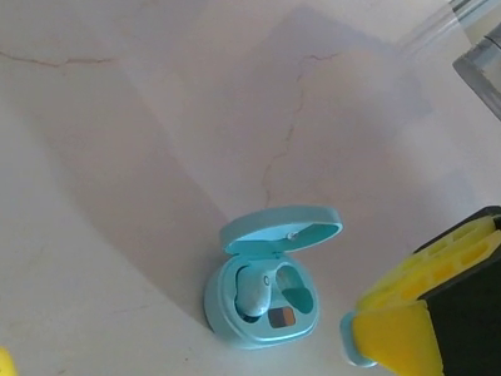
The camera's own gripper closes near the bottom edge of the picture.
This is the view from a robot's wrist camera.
**Question:** After a 2 in push forward along its pointing axis, is the end effector still shy of the light blue charging case at (259, 300)? Yes or no?
**Answer:** Yes

